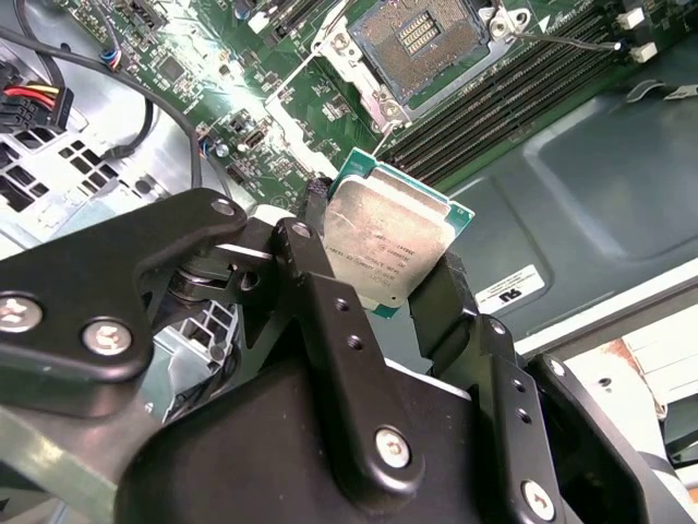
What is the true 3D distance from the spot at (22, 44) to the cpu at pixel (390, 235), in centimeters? Estimated: 22.3 centimeters.
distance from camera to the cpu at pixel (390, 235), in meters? Looks like 0.144 meters.
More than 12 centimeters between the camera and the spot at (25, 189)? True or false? true
